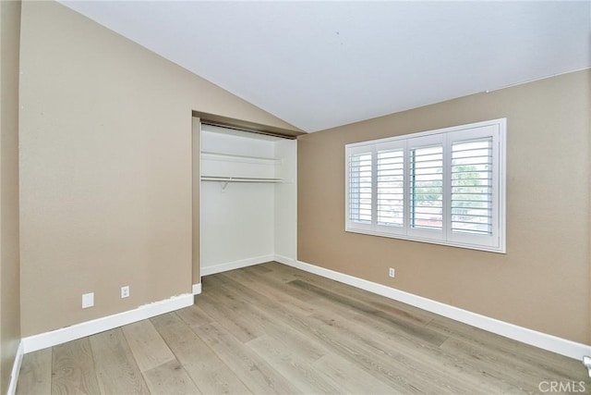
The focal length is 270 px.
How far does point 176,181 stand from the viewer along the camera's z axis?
309 centimetres

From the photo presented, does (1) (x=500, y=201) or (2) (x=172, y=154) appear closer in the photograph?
(1) (x=500, y=201)

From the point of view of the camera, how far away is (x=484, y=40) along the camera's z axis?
2059 mm

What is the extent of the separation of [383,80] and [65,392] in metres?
3.66

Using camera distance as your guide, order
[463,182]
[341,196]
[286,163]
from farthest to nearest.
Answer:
[286,163] > [341,196] > [463,182]

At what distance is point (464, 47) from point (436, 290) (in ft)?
7.88

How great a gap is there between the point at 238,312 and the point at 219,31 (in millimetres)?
2857

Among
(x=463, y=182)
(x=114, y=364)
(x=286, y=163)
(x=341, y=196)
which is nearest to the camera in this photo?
(x=114, y=364)

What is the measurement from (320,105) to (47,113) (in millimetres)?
2807

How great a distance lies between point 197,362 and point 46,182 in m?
2.02

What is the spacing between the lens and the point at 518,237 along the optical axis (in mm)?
2441

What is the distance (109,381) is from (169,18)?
2.96m

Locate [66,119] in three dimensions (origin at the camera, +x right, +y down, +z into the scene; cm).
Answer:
(-208, -70, 244)

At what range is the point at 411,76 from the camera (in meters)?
2.63

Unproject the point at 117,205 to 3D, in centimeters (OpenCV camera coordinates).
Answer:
(-179, 8, 271)

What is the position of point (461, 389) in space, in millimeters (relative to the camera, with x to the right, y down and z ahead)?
(1136, 1316, 1845)

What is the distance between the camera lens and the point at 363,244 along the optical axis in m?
3.74

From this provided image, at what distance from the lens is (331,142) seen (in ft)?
13.7

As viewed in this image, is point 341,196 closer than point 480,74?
No

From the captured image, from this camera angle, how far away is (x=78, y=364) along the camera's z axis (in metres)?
2.12

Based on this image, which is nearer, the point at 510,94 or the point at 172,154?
the point at 510,94

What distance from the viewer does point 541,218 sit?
2326 millimetres

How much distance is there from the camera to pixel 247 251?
15.9 ft
